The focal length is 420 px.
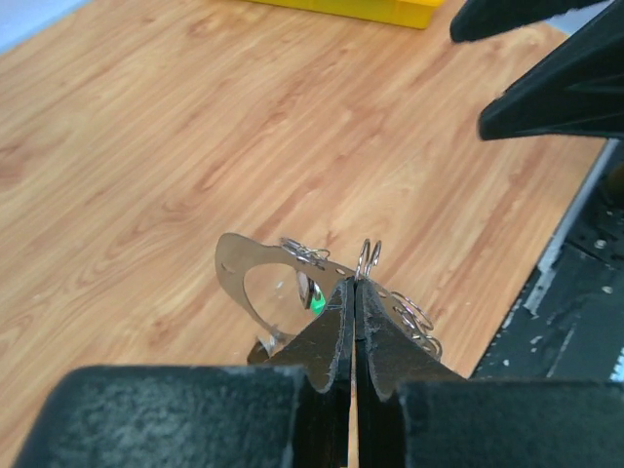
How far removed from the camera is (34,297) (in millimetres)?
452

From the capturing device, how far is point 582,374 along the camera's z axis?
395 mm

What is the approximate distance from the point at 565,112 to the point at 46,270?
1.610 feet

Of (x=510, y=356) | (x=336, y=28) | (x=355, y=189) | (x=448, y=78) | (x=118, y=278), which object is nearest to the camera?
(x=510, y=356)

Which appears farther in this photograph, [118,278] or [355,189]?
[355,189]

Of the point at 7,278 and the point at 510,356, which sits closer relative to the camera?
the point at 510,356

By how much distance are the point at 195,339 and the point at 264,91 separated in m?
0.327

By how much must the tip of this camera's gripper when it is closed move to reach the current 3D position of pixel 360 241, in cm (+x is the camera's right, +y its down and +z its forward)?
(4.0, -1.1, 32.1)

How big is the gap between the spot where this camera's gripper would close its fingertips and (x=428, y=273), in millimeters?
324

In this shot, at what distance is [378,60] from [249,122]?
0.206 metres

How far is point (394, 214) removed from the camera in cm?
48.4

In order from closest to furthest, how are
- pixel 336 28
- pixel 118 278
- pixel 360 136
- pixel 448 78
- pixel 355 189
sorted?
pixel 118 278, pixel 355 189, pixel 360 136, pixel 448 78, pixel 336 28

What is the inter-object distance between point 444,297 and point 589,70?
0.331 meters

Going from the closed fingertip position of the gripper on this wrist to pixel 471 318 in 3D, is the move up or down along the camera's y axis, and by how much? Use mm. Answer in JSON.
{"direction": "down", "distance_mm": 70}

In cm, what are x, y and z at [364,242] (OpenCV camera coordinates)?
(5.9, 0.9, 46.9)

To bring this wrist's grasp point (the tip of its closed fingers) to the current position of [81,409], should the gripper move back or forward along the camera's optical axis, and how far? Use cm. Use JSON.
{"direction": "back", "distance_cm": 11.4}

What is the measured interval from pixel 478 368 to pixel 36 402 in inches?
16.44

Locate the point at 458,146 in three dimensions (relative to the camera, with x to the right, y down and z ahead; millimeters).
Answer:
(189, -112, 524)

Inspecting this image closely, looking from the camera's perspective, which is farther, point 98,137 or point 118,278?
point 98,137

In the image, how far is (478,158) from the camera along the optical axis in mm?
515

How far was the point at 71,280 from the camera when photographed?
0.459m

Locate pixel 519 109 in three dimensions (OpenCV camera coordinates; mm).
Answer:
(81, -49, 158)

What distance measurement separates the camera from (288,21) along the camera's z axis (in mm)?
622

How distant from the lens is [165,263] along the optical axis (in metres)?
0.464

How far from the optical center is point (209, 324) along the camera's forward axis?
43.5 cm

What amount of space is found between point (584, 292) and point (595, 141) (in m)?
0.223

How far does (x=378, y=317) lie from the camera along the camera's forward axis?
4.09 inches
